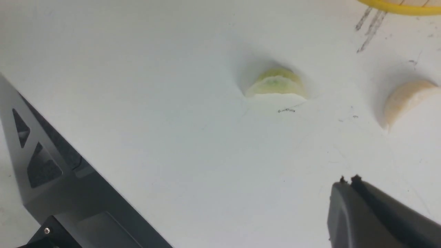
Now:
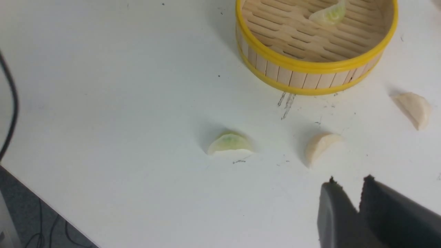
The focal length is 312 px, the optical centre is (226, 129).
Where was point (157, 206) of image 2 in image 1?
[181, 156]
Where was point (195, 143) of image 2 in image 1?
[230, 80]
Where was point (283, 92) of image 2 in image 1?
[367, 7]
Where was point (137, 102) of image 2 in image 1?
[158, 14]
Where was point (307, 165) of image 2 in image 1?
[383, 125]
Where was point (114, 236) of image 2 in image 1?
[133, 184]
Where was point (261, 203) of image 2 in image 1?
[309, 169]
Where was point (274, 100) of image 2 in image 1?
[352, 21]
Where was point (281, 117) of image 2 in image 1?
[358, 50]
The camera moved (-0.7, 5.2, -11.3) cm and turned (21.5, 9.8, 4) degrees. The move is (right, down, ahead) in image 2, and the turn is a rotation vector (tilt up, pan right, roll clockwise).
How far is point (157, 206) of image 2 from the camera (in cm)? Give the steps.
In image 1: (181, 156)
Lens distortion: small
With the camera's turn undone = (181, 156) rotated by (-21.5, -9.8, -4) degrees = (122, 294)
Parallax in y = 294 - 206 = 88 px
Pixels from centre = 294 - 129 = 165 px
Depth = (focal length * move down - pixels from centre * move ahead) / parallax = (312 * 5.2 - 165 * (-11.3)) / 88 = (1622.4 - (-1864.5)) / 88 = 3486.9 / 88 = 39.6 cm
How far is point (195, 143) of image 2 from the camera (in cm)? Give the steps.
In image 1: (230, 80)
Lens distortion: small
With the camera's turn undone = (230, 80) rotated by (-21.5, -9.8, -4) degrees = (176, 201)
Parallax in y = 201 - 143 = 58 px
Pixels from centre = 201 - 129 = 72 px
Depth = (focal length * move down - pixels from centre * move ahead) / parallax = (312 * 5.2 - 72 * (-11.3)) / 58 = (1622.4 - (-813.6)) / 58 = 2436 / 58 = 42.0 cm
